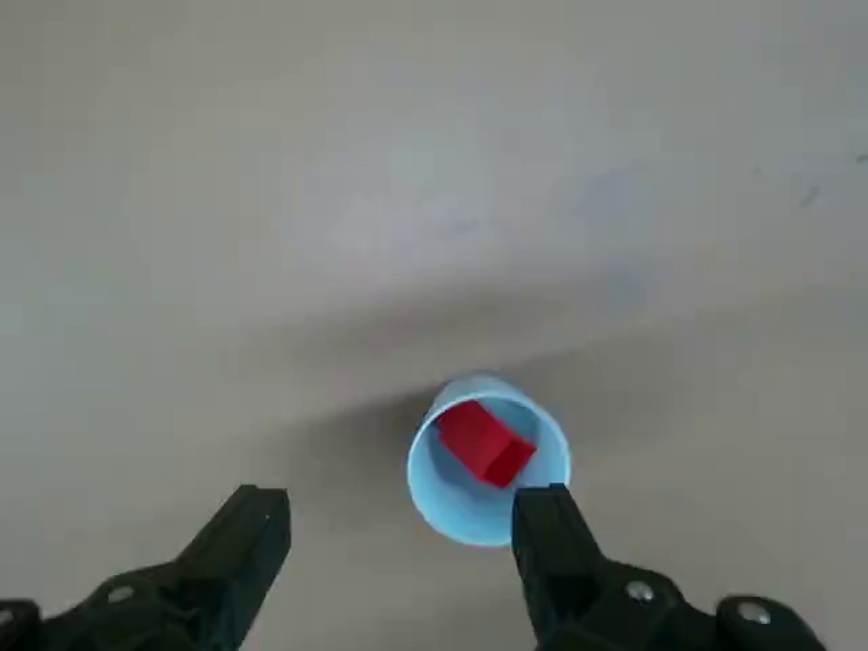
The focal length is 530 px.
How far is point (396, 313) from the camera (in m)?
0.317
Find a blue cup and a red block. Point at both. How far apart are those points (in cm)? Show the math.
Blue cup: pixel (471, 511), depth: about 27.4 cm
Red block: pixel (483, 444), depth: about 27.4 cm
Gap in the image plane: about 3.6 cm
Depth gap = 27.4 - 27.4 = 0.0 cm
Distance = sqrt(gap in the image plane^2 + depth gap^2) = sqrt(3.6^2 + 0.0^2) = 3.6 cm
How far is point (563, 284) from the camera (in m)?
0.316
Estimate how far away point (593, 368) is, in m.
0.324
